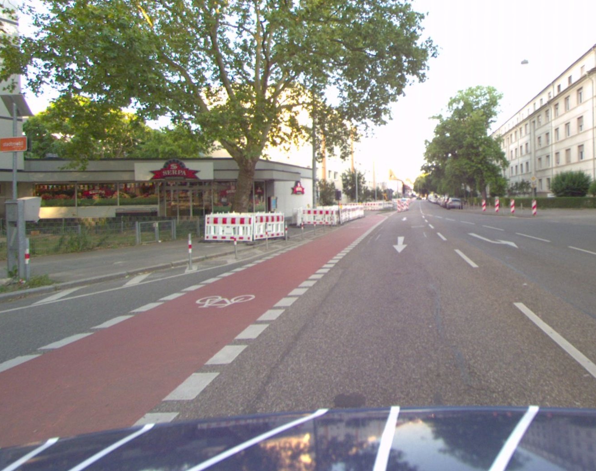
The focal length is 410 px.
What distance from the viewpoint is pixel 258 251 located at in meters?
15.6

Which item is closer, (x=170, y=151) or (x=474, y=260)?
(x=474, y=260)

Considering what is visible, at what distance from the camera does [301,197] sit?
3522 cm

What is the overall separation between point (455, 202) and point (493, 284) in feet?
148

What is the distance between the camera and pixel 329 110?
24.9m

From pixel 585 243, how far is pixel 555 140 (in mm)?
41905

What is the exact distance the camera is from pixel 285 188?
106ft

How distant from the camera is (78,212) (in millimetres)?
28561

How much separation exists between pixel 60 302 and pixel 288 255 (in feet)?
20.1

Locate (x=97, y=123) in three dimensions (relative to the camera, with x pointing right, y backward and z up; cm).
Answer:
(-1083, -2631, 649)

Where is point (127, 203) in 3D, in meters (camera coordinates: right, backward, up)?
(-9.87, -28.34, 2.13)

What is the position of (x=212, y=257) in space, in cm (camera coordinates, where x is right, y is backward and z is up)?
(-242, -1390, -64)

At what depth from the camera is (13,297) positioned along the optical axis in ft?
30.5

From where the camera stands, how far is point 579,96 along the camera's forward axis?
3690 cm

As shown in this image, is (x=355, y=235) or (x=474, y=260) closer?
(x=474, y=260)

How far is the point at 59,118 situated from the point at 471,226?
19813mm

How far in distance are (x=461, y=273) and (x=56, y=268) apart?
10566mm

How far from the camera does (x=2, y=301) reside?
9006 mm

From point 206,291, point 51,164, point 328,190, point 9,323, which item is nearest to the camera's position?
point 9,323

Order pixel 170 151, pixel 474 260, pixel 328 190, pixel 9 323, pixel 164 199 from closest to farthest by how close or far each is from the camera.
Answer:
pixel 9 323 < pixel 474 260 < pixel 164 199 < pixel 170 151 < pixel 328 190

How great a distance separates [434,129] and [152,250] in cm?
4335

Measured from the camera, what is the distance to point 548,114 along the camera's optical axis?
4733 centimetres

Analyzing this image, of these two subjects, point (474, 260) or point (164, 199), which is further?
point (164, 199)
